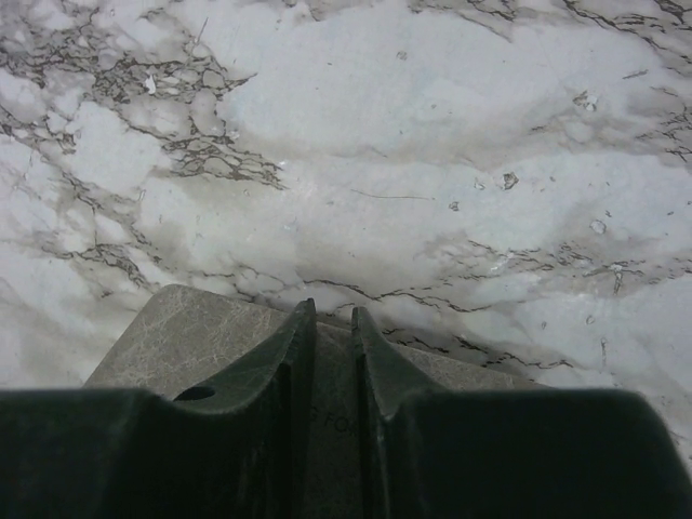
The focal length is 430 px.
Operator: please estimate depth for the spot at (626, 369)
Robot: about 17.6 cm
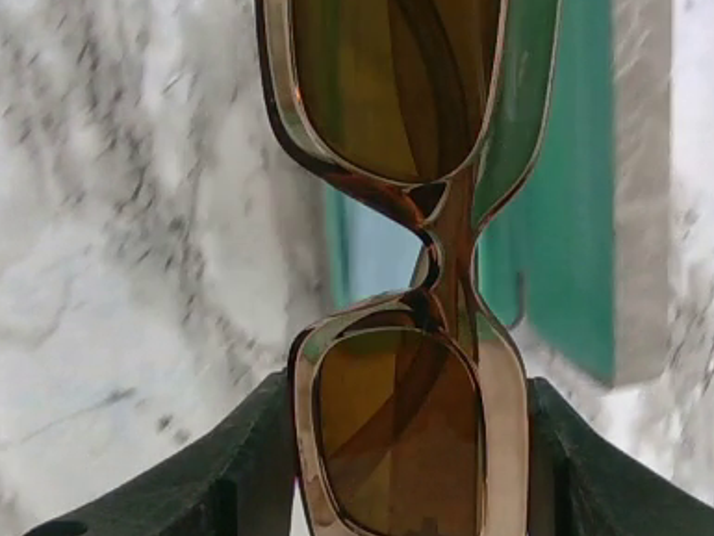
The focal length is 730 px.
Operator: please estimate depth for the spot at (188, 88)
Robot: about 22.8 cm
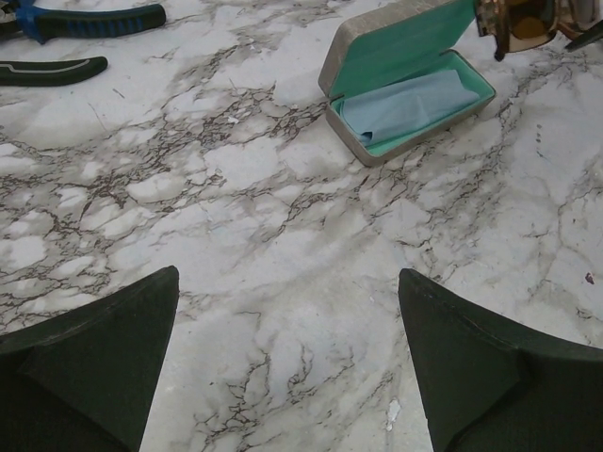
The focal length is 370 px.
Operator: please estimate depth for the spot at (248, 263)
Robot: about 25.7 cm
